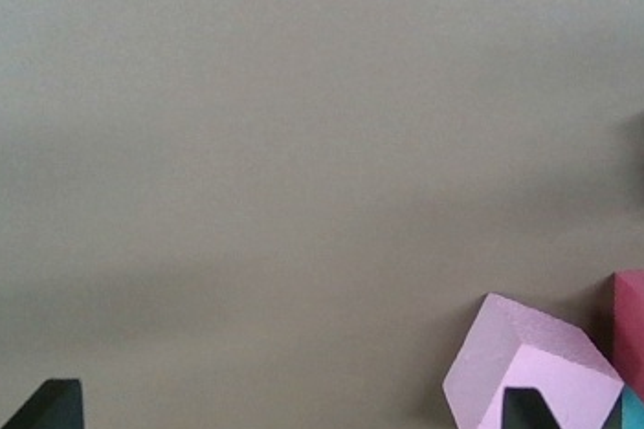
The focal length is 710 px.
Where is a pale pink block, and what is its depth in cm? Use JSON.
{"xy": [518, 345], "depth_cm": 34.4}
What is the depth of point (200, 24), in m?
0.360
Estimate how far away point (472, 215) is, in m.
0.390
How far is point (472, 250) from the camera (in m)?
0.394
